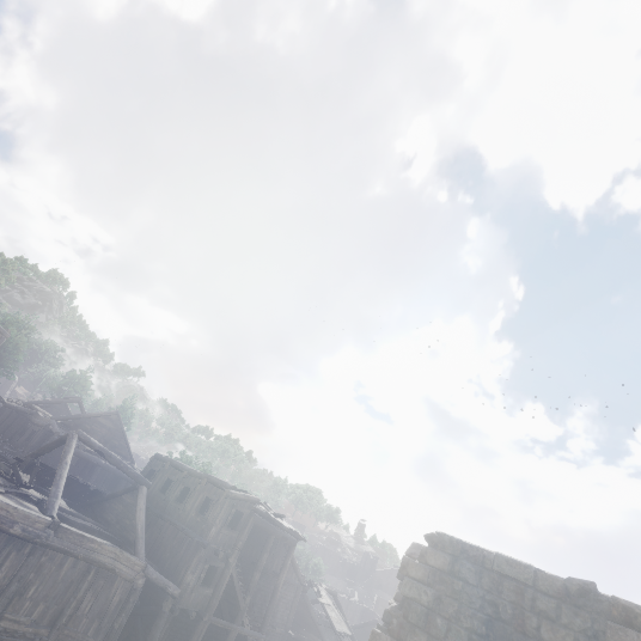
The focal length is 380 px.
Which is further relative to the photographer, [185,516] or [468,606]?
[185,516]

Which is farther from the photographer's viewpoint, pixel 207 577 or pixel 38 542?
pixel 207 577

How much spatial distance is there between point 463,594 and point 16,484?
1760cm

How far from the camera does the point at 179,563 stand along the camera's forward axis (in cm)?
1874

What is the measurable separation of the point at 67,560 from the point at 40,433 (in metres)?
18.3

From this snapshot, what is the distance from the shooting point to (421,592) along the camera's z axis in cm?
873

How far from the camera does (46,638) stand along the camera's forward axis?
13.1 metres

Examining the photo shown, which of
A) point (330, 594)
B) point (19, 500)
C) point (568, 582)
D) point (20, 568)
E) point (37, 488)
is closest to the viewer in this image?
point (568, 582)

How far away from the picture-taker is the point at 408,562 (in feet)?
30.3

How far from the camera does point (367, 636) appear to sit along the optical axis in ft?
124

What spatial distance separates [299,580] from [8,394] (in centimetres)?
6028

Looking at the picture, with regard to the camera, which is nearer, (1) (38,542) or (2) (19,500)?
(1) (38,542)

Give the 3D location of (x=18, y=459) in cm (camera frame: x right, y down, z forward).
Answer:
(-1592, 736, 1889)

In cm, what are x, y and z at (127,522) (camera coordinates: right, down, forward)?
(-997, 1037, 1873)

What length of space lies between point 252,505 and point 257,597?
785cm

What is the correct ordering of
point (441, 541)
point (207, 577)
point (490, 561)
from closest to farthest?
point (490, 561) → point (441, 541) → point (207, 577)

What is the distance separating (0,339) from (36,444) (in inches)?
329

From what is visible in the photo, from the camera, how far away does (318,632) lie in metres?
27.5

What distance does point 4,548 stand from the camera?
1253 centimetres

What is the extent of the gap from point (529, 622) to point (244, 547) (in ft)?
64.8

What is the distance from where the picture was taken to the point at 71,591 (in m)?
13.9

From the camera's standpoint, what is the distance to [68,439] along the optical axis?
58.6ft

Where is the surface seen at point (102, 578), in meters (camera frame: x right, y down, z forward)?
(-8.96, 10.55, 14.79)
